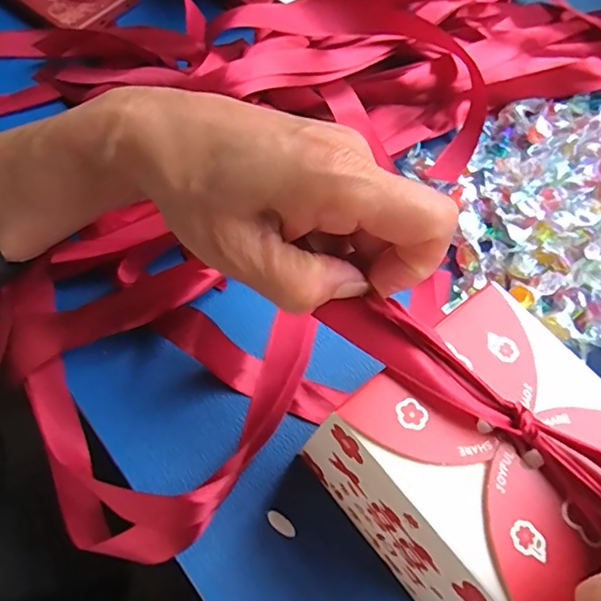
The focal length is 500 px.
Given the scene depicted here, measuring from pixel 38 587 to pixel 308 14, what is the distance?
0.492m

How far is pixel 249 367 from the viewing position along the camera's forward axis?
0.241 metres

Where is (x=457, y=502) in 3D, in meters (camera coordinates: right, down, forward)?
(0.046, 0.059, 0.159)

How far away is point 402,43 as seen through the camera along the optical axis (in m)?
0.329

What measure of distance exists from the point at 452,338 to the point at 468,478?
45 millimetres

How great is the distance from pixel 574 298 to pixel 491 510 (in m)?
0.148

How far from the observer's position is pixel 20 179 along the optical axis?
18.6 cm

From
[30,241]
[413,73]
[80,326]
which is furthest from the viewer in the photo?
[413,73]

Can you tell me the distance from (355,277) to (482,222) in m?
0.145

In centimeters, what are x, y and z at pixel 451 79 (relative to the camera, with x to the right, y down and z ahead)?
(9.6, -14.3, 32.5)

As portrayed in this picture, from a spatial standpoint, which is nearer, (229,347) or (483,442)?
(483,442)

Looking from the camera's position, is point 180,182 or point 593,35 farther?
point 593,35

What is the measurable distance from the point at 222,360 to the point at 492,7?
313 millimetres

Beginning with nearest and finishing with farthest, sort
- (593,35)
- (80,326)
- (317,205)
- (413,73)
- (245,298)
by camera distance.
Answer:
1. (317,205)
2. (80,326)
3. (245,298)
4. (413,73)
5. (593,35)

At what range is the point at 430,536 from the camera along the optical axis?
161 mm

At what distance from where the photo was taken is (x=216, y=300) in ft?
0.890

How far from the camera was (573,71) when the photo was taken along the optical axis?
0.313m

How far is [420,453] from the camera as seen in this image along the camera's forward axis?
16.3cm

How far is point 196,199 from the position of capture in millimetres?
162

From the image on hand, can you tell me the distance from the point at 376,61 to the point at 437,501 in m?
0.267

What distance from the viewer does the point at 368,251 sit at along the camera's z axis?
18.4cm

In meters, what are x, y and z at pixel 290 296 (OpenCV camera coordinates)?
(-0.004, -0.002, 0.169)

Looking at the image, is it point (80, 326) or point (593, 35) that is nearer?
point (80, 326)
